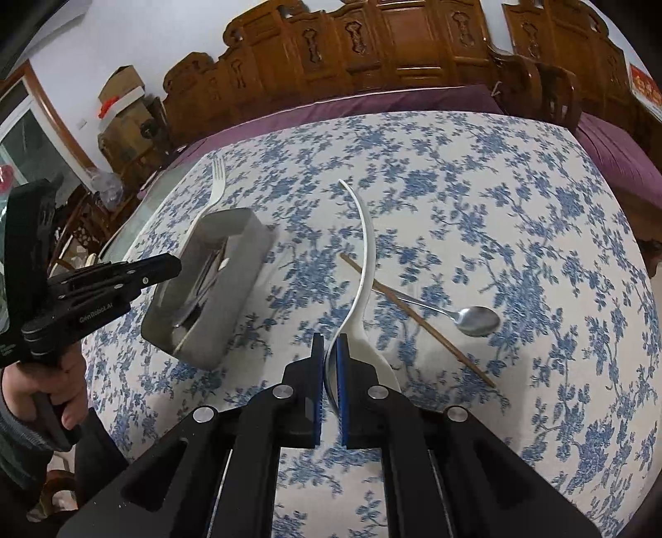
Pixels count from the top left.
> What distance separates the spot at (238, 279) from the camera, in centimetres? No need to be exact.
28 cm from the camera.
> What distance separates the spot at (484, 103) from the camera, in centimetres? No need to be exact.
62 cm from the camera.
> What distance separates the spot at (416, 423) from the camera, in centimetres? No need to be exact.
6 cm from the camera.
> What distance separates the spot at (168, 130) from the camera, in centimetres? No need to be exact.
145 cm from the camera.
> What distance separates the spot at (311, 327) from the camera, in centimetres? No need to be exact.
25 cm from the camera.
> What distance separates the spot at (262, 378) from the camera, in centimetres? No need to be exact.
24 cm from the camera.
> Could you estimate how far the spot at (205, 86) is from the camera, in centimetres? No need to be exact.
It's roughly 114 cm from the lens.
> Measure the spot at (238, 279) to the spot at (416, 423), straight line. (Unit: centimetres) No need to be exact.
Looks like 26 cm.
